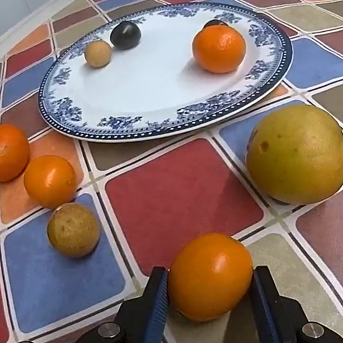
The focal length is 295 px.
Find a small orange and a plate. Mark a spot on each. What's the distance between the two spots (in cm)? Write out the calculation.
Small orange: at (210, 276), depth ≈ 10.4 cm
Plate: at (157, 127), depth ≈ 16.9 cm
Gap in the image plane ≈ 7.6 cm
Depth gap = 16.9 − 10.4 = 6.5 cm
Total distance = √(gap in the image plane² + depth gap²) = √(7.6² + 6.5²) = 10.0 cm
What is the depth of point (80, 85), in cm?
22.0
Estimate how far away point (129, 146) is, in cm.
18.1
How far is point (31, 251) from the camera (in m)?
0.145
